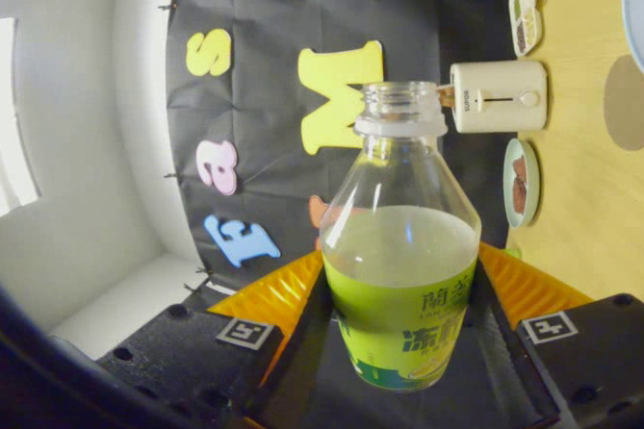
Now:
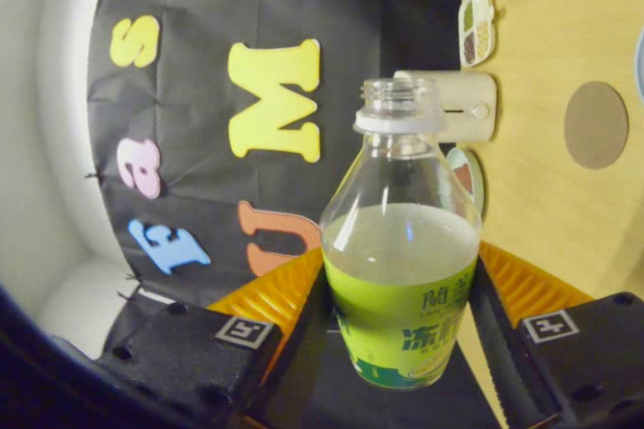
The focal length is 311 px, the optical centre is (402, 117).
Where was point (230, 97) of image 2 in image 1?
[302, 99]
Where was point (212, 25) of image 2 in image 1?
[280, 34]
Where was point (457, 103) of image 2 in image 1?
[506, 91]
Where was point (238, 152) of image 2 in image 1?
[310, 150]
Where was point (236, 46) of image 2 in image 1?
[304, 52]
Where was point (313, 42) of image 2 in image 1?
[375, 44]
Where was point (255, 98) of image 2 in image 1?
[324, 99]
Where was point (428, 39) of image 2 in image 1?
[486, 33]
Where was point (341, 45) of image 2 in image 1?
[402, 45]
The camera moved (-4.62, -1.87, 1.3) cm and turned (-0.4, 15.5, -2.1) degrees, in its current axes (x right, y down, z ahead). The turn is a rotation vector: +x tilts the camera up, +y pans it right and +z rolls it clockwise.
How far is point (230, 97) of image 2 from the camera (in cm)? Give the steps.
Same point in image 1: (302, 99)
Lens distortion: too large to triangulate
Depth ~ 74.1 cm
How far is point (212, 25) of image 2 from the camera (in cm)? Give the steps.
Same point in image 1: (280, 34)
Lens distortion: too large to triangulate
Depth ~ 71.2 cm
